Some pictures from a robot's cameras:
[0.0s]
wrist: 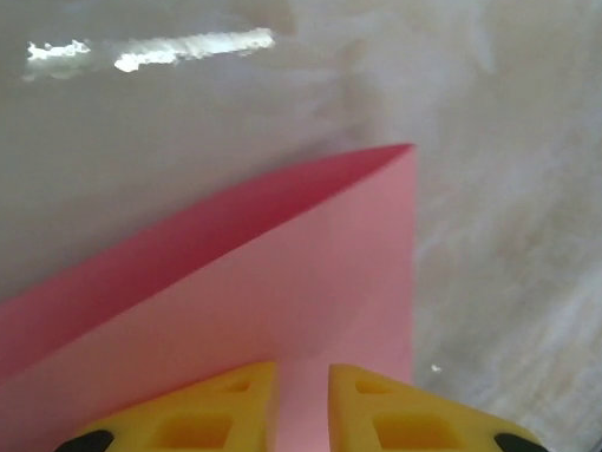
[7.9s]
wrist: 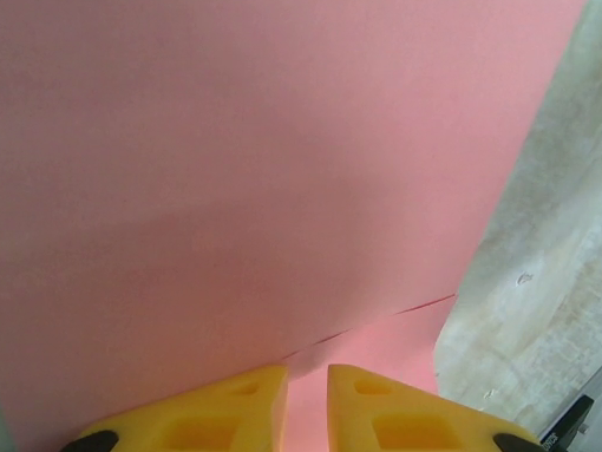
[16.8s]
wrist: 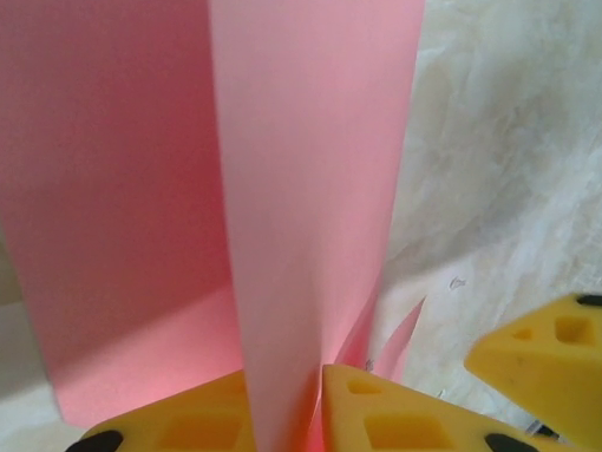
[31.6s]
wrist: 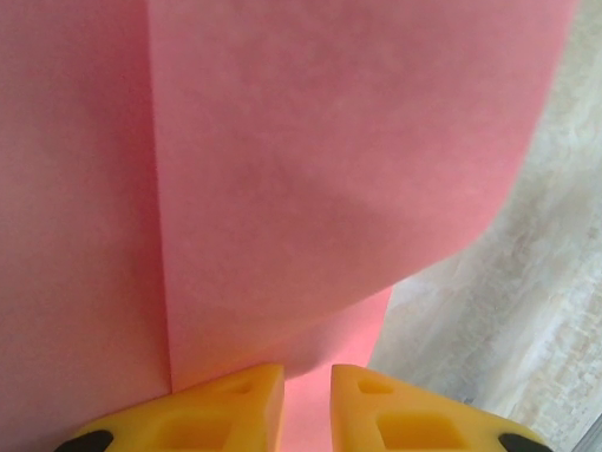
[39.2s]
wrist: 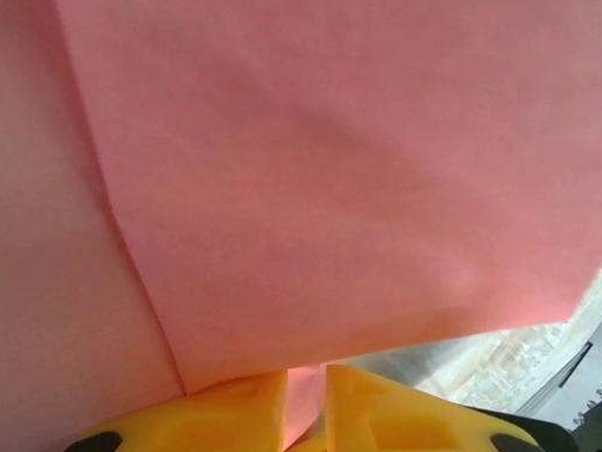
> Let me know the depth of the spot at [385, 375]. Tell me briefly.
It's about 14.0 centimetres away.
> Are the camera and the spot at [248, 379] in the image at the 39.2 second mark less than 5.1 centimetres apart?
no
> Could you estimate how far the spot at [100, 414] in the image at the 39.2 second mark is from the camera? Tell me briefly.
It's about 6.6 centimetres away.
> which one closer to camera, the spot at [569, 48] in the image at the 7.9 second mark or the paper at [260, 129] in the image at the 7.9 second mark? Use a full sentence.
The paper at [260, 129] in the image at the 7.9 second mark is the nearer one.
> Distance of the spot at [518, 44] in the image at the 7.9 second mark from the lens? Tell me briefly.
It's roughly 9.5 centimetres from the lens.
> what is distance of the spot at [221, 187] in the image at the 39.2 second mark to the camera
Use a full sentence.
The camera is 6.4 centimetres from the spot at [221, 187] in the image at the 39.2 second mark.
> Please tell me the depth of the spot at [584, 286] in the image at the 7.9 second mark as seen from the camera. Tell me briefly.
Maybe 24.2 centimetres.
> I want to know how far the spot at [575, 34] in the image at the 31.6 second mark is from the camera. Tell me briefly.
Somewhere near 12.4 centimetres.
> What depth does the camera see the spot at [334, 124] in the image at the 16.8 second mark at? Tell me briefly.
Its depth is about 11.0 centimetres.
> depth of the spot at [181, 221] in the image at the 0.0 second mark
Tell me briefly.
Approximately 8.5 centimetres.
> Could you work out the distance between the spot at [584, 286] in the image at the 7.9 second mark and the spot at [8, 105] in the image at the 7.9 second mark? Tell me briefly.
Approximately 26.9 centimetres.
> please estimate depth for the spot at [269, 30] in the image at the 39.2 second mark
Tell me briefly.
6.0 centimetres from the camera.
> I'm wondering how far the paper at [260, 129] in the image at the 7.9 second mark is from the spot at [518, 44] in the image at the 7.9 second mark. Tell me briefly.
Roughly 6.5 centimetres in a straight line.
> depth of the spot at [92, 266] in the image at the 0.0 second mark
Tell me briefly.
The depth is 7.7 centimetres.
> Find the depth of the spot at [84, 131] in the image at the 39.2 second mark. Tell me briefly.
Around 4.9 centimetres.
